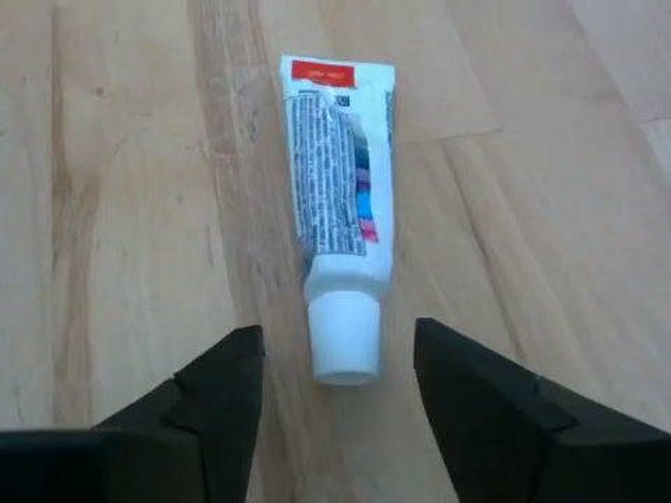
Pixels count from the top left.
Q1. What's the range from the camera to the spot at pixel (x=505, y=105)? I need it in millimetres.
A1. around 154 millimetres

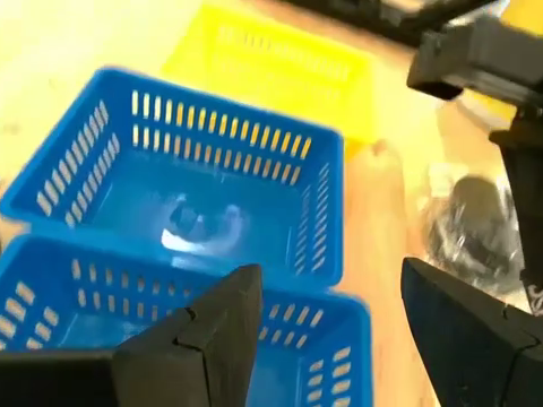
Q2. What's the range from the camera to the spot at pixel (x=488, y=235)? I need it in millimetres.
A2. around 267 millimetres

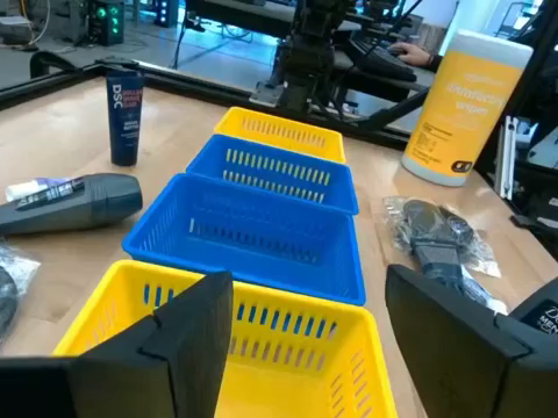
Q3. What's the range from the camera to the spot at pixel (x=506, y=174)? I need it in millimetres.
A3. around 621 millimetres

